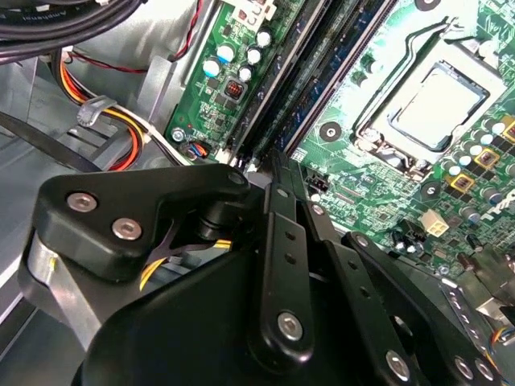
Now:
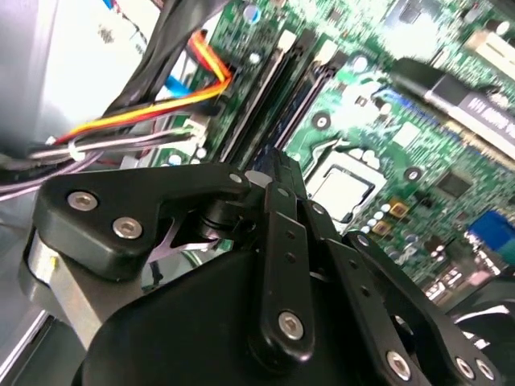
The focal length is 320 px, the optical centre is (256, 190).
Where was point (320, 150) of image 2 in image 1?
[422, 40]
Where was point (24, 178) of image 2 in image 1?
[15, 20]
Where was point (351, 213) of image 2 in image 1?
[450, 136]
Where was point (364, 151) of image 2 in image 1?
[481, 43]
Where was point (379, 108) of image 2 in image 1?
out of view
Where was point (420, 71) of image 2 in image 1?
out of view
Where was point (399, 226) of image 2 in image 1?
[505, 159]
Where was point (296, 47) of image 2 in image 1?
out of view
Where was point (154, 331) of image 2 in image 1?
on the gripper
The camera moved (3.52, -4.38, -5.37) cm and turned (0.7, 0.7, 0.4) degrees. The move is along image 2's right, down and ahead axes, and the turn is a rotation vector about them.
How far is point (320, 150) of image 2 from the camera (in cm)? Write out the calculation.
Same point in image 1: (422, 40)
Lens distortion: small
Without the rotation = (422, 40) rotated by (-0.7, -0.7, -0.4) degrees = (415, 45)
Shift in y = 45 - 150 = -105 px
Pixels from centre = 45 - 190 = -145 px
Depth = (focal length * move down - pixels from centre * move ahead) / shift = (320 * (-4.38) - (-145) * (-5.37)) / (-105) = (-1401.6 - 778.65) / (-105) = -2180.25 / (-105) = 20.8 cm
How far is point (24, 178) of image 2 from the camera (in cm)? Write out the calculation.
Same point in image 1: (15, 20)
Lens distortion: small
Without the rotation = (15, 20) rotated by (-0.7, -0.7, -0.4) degrees = (9, 25)
Shift in y = 25 - 178 = -153 px
Pixels from centre = 25 - 190 = -165 px
Depth = (focal length * move down - pixels from centre * move ahead) / shift = (320 * (-4.38) - (-165) * (-5.37)) / (-153) = (-1401.6 - 886.05) / (-153) = -2287.65 / (-153) = 15.0 cm
